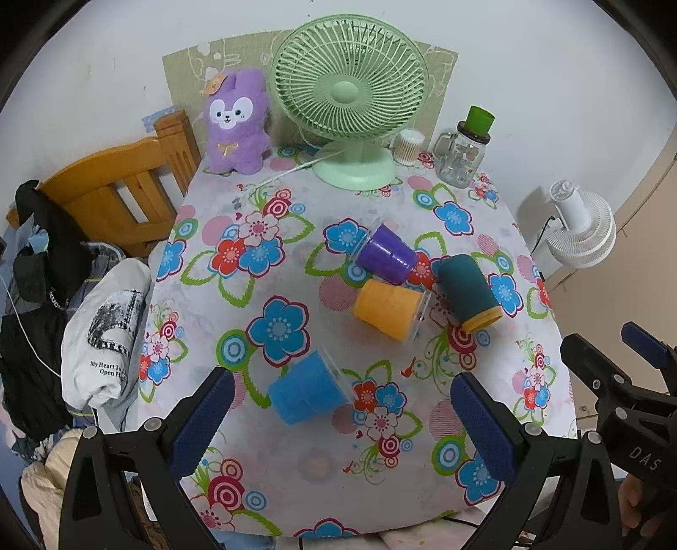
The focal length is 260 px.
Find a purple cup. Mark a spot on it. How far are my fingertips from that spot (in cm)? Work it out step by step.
Where the fingertips would meet: at (340, 362), depth ≈ 13.1 cm
Purple cup: at (381, 253), depth ≈ 33.5 cm
Forward = object depth - fingertip depth = 33.5 - 13.1 = 20.4 cm
Right of the fingertips ≈ 5.4 cm
Down from the fingertips ≈ -8.9 cm
Total distance = √(forward² + right² + down²) = √(20.4² + 5.4² + (-8.9)²) = 22.9 cm
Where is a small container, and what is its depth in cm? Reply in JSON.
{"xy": [459, 165], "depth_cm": 45.0}
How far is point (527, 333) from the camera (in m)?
0.356
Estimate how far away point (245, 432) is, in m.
0.272
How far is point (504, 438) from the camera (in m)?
0.062
